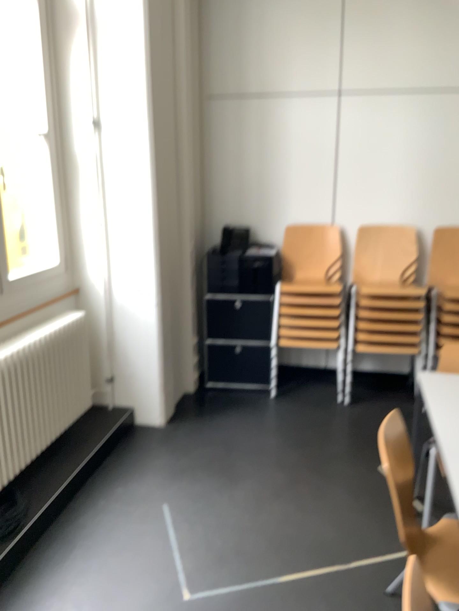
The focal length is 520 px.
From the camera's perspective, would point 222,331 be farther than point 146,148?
Yes

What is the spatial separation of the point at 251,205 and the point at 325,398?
61.4 inches

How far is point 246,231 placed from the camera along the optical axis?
404cm

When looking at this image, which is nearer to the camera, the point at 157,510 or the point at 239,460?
the point at 157,510

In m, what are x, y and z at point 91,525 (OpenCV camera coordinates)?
(-0.63, 1.04, 2.36)

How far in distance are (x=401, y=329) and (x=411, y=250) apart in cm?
59

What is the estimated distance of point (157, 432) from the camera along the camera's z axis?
3.20m

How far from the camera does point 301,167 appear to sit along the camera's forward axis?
3834 mm

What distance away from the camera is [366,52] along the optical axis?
3555 millimetres

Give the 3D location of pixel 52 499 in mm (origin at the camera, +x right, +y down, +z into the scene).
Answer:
(-816, 929, 2393)

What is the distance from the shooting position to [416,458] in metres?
2.32

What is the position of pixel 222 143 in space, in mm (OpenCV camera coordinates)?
(-47, -1186, 3926)

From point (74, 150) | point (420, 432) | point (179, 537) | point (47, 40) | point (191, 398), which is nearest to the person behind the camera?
point (179, 537)

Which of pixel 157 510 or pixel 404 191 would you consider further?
pixel 404 191

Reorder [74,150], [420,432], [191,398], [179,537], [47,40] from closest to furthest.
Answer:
[179,537] < [420,432] < [47,40] < [74,150] < [191,398]

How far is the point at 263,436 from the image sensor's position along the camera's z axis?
3.13 metres

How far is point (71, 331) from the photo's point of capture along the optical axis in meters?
2.84

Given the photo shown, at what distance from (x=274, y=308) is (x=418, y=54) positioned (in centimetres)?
198

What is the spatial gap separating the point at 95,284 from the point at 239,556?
1803 mm

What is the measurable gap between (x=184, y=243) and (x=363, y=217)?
1367 mm

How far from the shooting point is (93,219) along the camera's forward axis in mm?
3125

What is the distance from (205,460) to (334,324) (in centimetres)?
130

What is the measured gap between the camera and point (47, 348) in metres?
2.59
